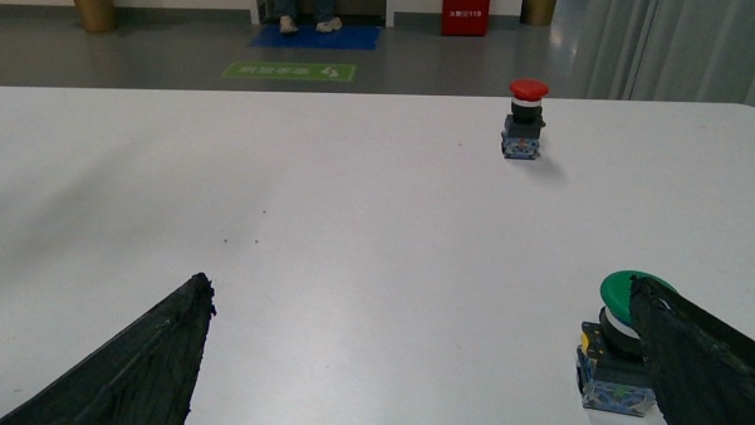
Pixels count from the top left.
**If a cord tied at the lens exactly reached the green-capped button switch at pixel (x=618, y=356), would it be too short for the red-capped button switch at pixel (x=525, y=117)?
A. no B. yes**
B

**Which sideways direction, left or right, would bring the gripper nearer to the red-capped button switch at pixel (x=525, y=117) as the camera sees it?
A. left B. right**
B

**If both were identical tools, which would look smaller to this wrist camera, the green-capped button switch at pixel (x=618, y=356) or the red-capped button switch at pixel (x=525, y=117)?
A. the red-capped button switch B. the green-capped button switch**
A

